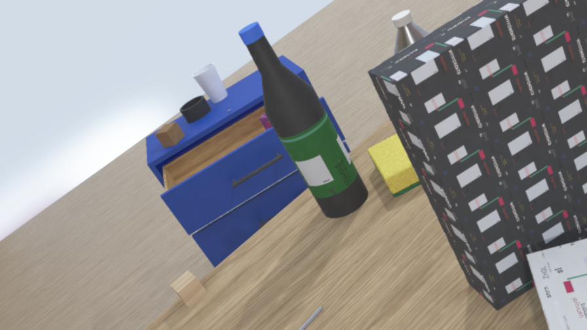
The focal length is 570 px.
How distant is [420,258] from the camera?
27.00 inches

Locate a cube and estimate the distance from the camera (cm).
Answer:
(189, 289), 83.1 cm

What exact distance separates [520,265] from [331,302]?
236mm

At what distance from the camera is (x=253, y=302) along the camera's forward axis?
2.544 ft

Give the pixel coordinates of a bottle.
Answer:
[306, 131]

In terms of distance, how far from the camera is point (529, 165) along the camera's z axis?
20.39 inches

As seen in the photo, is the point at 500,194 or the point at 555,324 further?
the point at 500,194

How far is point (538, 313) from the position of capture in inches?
21.35

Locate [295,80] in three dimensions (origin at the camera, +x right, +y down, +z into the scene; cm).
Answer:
(0.3, -11.4, 76.8)

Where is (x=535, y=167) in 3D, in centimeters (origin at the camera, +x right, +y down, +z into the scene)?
(22.1, 0.2, 52.0)

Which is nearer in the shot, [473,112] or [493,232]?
[473,112]

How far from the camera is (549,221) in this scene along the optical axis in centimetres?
54.6

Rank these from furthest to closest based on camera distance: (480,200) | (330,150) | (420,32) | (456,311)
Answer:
(420,32) > (330,150) > (456,311) > (480,200)

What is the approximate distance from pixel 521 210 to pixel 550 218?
0.036 metres

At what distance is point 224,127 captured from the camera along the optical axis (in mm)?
2036

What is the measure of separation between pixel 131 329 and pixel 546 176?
94.82 inches

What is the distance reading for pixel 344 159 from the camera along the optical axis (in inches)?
32.15

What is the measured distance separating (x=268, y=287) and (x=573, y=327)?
0.432 m

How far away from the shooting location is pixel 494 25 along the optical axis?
46.2 cm
